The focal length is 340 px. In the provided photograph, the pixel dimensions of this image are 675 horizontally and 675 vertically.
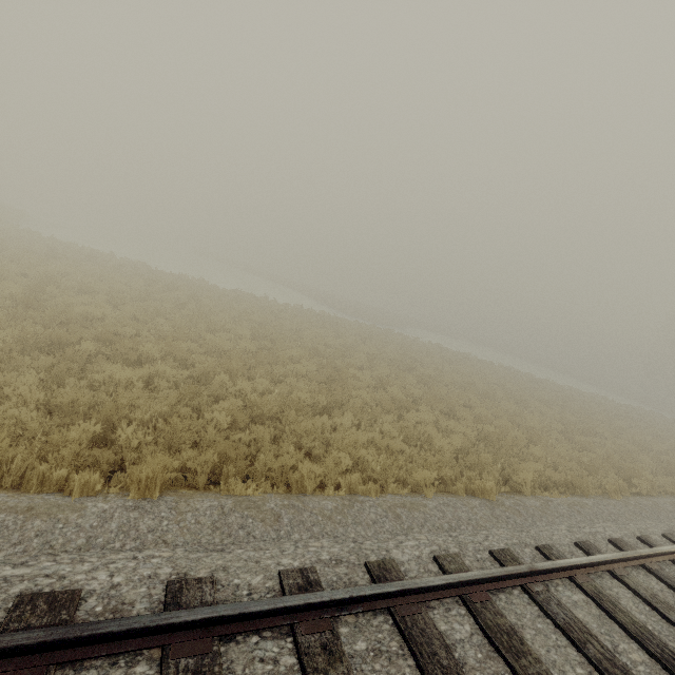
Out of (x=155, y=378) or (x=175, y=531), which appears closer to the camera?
(x=175, y=531)

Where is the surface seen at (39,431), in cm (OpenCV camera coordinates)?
(-439, 139, 497)

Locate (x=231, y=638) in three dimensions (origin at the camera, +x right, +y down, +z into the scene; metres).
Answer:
(-0.90, 2.56, 2.87)

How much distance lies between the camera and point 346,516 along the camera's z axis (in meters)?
5.02

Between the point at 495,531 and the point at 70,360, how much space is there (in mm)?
9265

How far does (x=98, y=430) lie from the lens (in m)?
5.23

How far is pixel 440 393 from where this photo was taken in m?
14.9

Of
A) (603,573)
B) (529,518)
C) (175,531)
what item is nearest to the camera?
(175,531)

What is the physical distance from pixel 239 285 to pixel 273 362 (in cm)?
2815

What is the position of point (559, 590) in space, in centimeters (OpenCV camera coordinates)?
(308, 351, 468)

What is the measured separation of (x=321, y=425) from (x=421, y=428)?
289cm

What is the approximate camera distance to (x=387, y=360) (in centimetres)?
1919

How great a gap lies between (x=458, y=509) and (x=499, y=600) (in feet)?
6.41

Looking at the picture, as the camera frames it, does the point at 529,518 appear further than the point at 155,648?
Yes

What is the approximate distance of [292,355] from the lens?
47.4 feet

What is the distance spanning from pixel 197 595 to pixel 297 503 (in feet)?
6.66

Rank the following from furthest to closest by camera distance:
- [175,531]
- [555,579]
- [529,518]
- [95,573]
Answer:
[529,518]
[555,579]
[175,531]
[95,573]

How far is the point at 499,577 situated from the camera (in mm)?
4262

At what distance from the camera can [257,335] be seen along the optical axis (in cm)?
1529

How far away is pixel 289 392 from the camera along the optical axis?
9750 millimetres

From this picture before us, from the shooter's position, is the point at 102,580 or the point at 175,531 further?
the point at 175,531

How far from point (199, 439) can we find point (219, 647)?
13.7ft
